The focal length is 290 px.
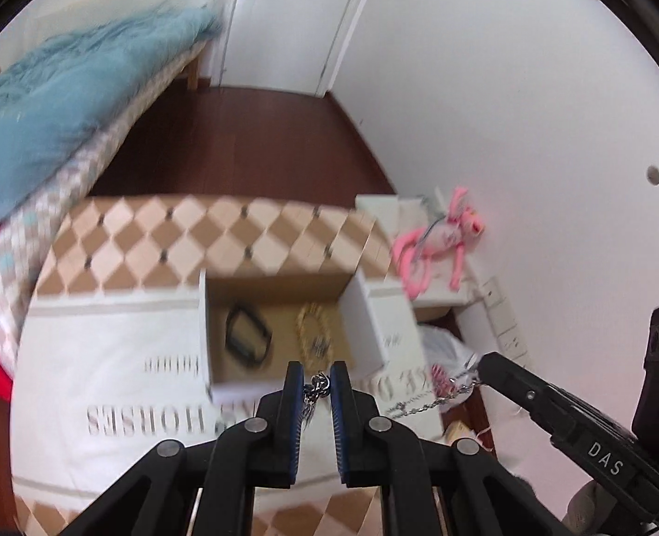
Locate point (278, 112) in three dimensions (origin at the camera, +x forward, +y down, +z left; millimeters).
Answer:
(1716, -1063, 330)

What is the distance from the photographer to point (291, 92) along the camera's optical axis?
2056mm

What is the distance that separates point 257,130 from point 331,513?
1.71 meters

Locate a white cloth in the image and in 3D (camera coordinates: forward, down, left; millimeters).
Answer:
[103,365], at (235, 105, 257)

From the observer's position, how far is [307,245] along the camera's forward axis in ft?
1.43

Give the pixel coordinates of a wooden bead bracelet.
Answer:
[315,332]

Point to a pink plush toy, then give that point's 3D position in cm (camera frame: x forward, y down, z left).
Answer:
(438, 244), at (87.8, -8.1, -35.4)

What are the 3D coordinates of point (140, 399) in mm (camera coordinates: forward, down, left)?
(232, 137, 203)

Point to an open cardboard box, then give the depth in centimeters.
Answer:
(359,323), 33.1 centimeters

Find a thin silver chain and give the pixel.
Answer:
(429,403)

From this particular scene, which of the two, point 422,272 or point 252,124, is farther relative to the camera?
point 252,124

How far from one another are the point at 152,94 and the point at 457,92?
3.691ft

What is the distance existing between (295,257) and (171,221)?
201 millimetres

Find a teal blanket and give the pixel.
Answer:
(34, 118)

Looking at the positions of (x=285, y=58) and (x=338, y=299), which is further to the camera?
(x=285, y=58)

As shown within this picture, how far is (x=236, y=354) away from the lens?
0.28 meters

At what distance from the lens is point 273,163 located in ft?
4.34

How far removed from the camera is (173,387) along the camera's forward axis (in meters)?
0.26

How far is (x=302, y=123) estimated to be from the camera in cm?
170.2

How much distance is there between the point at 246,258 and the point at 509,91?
941mm

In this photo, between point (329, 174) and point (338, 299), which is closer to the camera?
point (338, 299)

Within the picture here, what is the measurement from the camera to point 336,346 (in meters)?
0.35

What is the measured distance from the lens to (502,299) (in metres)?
0.76
